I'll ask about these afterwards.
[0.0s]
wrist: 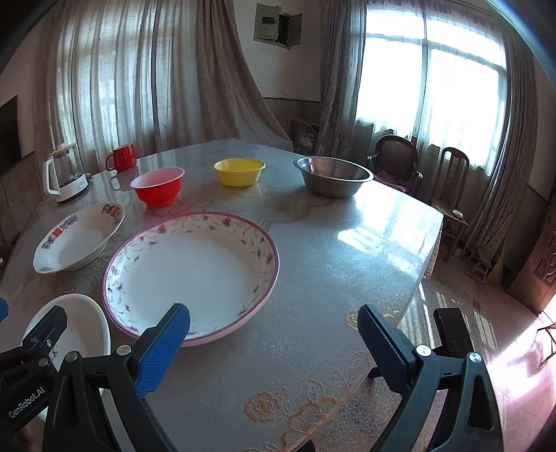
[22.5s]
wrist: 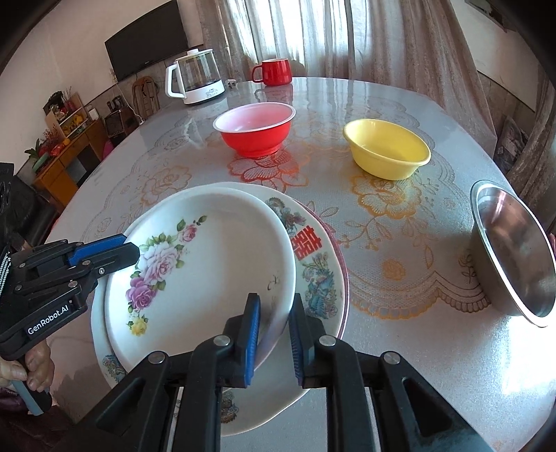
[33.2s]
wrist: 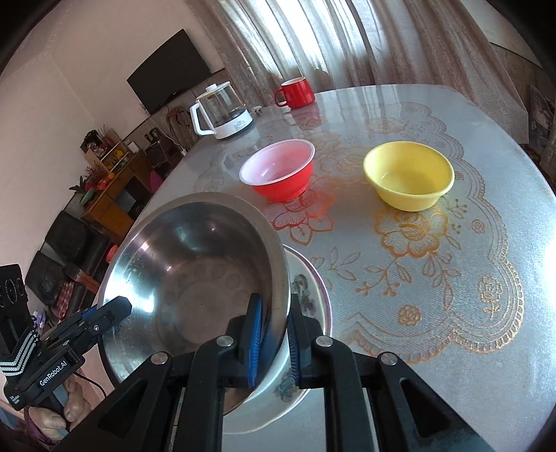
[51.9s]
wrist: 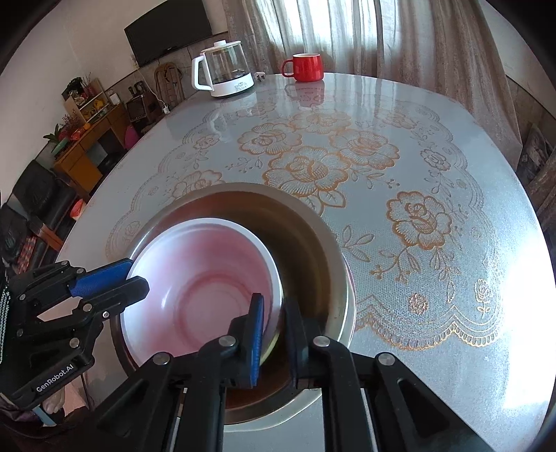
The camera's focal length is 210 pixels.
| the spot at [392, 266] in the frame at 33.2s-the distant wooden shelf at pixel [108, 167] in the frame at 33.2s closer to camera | spot at [392, 266] in the frame at 33.2s |
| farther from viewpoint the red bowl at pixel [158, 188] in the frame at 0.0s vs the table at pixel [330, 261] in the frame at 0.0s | red bowl |
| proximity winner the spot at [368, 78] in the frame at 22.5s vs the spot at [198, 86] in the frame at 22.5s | spot at [198, 86] in the frame at 22.5s |
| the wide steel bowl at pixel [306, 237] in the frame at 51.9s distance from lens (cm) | 14.0 |
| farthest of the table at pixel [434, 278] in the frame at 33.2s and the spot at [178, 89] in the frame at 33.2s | spot at [178, 89] in the frame at 33.2s |
